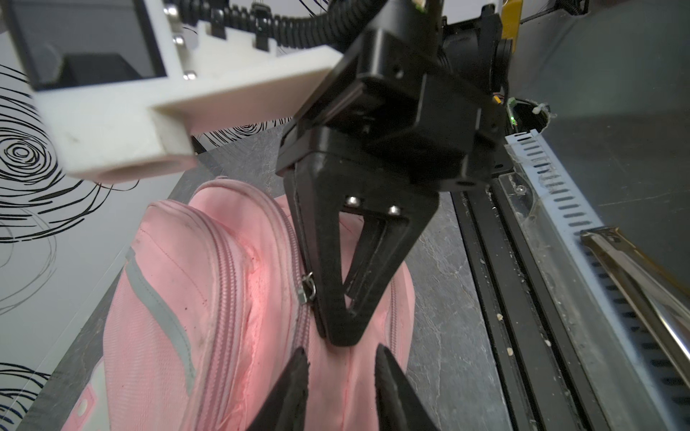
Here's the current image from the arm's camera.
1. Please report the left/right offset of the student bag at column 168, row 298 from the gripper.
left 0.093 m
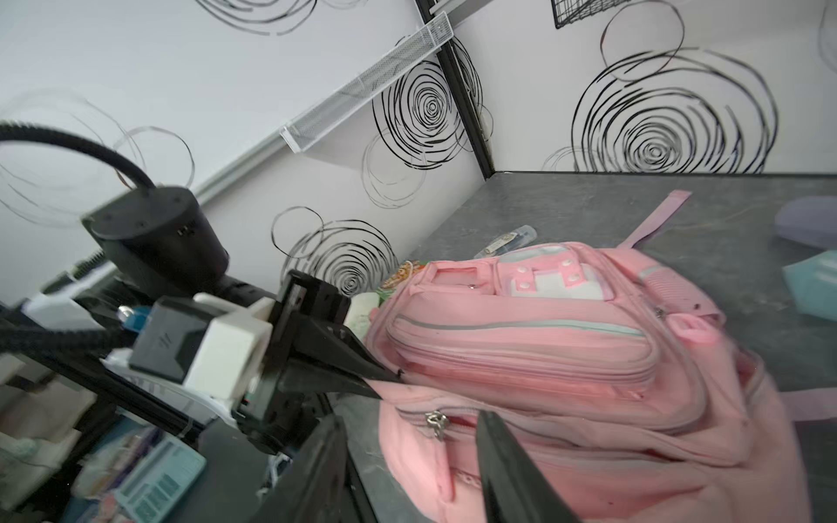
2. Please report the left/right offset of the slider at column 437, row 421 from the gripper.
right 0.018 m
